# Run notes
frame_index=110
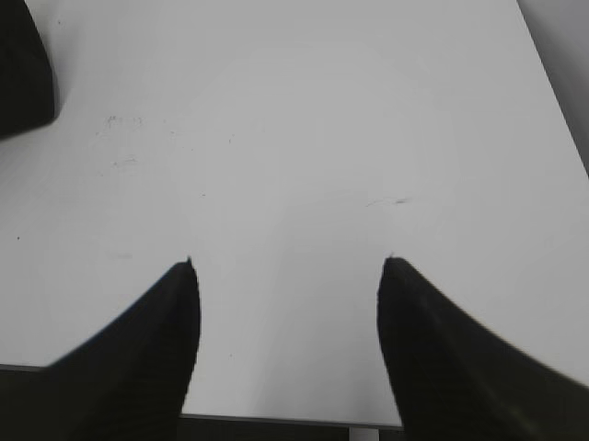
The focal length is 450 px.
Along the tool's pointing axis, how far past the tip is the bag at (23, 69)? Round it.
12in
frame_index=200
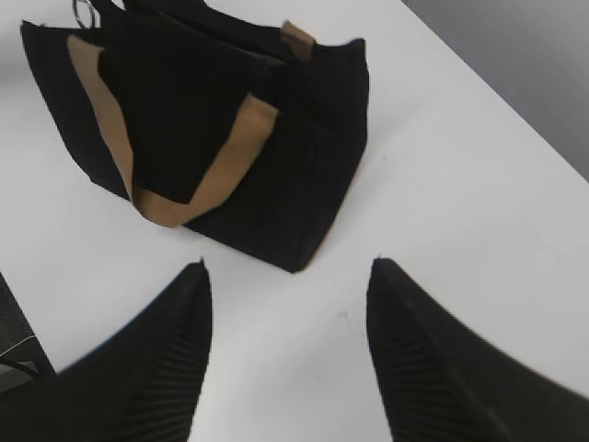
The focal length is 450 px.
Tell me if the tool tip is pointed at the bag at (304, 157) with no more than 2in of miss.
yep
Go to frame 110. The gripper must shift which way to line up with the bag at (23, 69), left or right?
left
